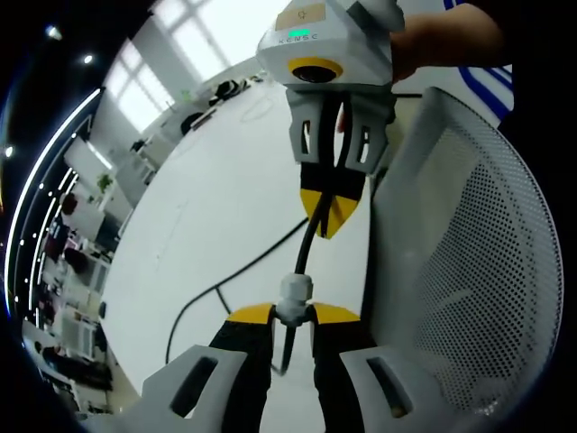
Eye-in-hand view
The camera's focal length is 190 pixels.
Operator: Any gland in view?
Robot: Yes
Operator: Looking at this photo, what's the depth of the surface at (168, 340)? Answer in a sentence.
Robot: Relative to the camera, the surface at (168, 340) sits at a depth of 12.8 in.
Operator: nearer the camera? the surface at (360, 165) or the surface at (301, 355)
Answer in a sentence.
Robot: Comparing how far the surface at (360, 165) and the surface at (301, 355) are from the camera, the nearer is the surface at (360, 165).
